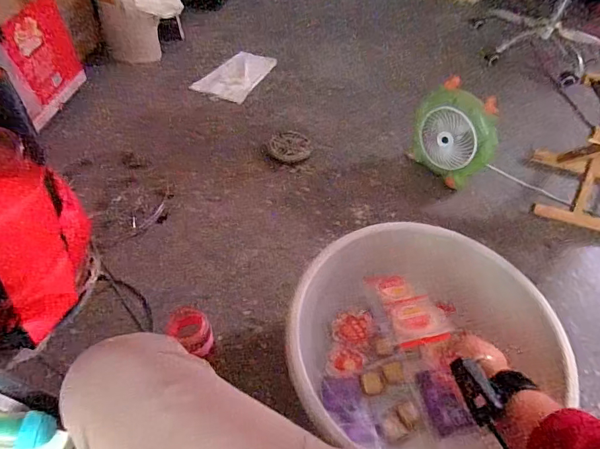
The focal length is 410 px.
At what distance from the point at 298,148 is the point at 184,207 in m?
0.40

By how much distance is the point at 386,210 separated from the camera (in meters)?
1.18

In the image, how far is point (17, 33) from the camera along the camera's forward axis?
3.557 ft

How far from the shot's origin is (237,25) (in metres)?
1.79

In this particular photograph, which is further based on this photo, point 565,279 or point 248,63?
point 248,63

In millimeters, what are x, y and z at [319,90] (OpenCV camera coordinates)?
(70, -480, 1456)

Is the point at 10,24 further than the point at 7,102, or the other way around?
the point at 10,24

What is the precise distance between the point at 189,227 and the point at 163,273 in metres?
0.16

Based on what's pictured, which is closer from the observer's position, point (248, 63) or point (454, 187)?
point (454, 187)

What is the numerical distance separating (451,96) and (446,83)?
0.06 m

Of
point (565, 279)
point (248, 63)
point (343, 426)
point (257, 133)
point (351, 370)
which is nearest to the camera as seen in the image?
point (343, 426)

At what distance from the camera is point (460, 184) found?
3.785 ft

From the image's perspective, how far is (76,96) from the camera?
52.08 inches

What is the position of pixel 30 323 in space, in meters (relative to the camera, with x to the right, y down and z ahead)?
(-0.328, 0.121, 0.493)

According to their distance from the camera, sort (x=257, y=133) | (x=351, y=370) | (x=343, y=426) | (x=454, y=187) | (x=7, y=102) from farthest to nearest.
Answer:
(x=257, y=133) > (x=454, y=187) > (x=351, y=370) > (x=343, y=426) > (x=7, y=102)

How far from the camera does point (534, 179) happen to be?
1326 millimetres

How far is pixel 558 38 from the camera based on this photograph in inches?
61.49

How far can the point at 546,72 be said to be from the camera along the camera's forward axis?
1583 millimetres

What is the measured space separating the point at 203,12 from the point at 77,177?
96.6 cm

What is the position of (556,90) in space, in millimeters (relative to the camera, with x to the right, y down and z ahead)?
(989, -517, 1569)

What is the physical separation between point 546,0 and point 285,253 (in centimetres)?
158.4

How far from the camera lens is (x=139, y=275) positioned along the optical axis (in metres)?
0.98

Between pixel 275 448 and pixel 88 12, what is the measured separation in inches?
59.63
